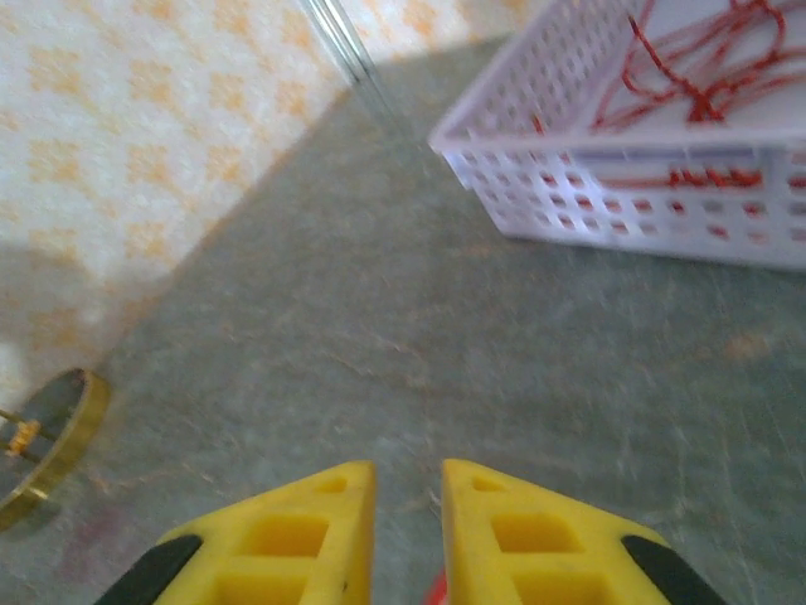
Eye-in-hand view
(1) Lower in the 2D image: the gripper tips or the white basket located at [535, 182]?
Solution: The gripper tips
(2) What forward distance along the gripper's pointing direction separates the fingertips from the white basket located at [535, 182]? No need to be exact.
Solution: 19 cm
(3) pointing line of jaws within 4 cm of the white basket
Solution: No
